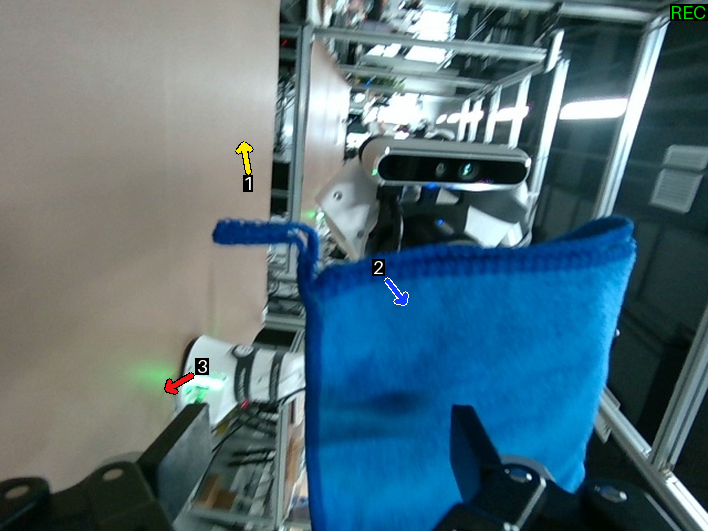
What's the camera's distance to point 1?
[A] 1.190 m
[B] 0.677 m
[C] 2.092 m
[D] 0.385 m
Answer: A
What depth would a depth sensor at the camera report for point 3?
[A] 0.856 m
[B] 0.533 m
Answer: A
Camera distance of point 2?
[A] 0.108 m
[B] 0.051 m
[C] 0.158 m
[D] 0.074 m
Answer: C
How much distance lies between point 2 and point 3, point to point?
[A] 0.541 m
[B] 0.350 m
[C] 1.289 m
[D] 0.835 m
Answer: D
